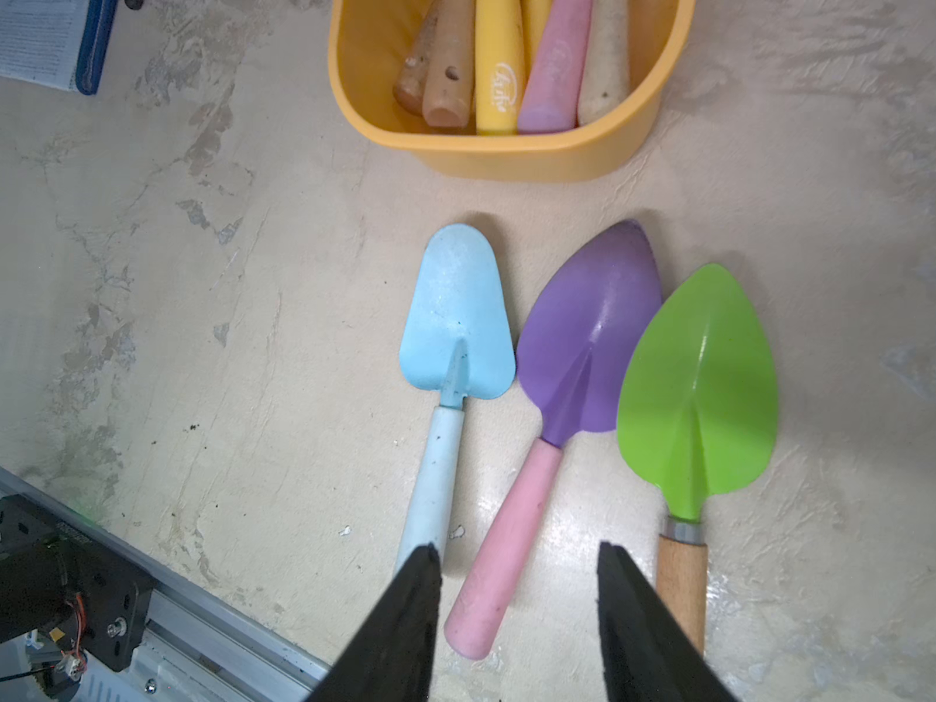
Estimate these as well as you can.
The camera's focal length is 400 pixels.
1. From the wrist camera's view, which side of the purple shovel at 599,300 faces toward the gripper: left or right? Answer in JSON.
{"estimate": "left"}
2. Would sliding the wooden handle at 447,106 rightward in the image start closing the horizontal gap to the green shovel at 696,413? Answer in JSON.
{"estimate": "yes"}
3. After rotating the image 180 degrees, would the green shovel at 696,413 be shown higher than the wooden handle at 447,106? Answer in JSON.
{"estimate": "yes"}
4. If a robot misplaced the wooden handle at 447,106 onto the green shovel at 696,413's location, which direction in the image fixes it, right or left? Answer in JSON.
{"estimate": "left"}
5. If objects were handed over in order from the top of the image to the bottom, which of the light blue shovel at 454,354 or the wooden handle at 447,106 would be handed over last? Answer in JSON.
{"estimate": "the light blue shovel"}
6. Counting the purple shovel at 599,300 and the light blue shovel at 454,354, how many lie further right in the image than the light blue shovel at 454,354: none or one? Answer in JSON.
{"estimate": "one"}
